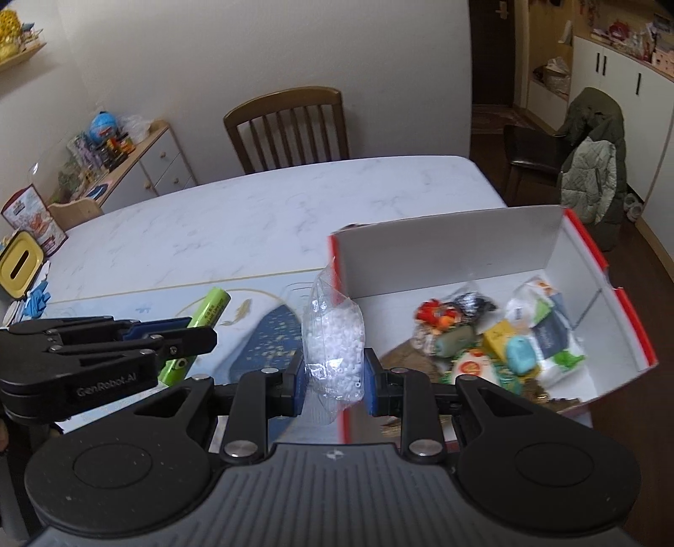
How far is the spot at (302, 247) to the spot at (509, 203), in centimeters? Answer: 117.3 cm
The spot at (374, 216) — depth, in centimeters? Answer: 49.0 cm
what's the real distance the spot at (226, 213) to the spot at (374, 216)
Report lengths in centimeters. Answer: 28.6 cm
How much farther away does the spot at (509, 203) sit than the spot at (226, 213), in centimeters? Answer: 65.8 cm
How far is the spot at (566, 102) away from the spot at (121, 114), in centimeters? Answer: 289.7 cm
